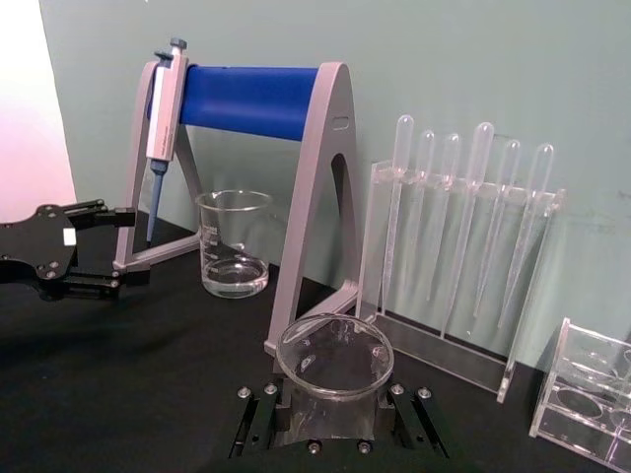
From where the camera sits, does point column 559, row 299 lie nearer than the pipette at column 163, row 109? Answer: yes
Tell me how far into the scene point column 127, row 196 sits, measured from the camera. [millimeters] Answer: 512 millimeters
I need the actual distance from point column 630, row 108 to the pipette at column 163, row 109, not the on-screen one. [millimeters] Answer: 442 millimeters
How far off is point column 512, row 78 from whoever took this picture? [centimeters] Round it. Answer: 34 centimeters
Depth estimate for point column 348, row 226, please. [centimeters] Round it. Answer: 44 centimeters
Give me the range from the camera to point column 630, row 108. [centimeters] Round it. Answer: 29 centimeters
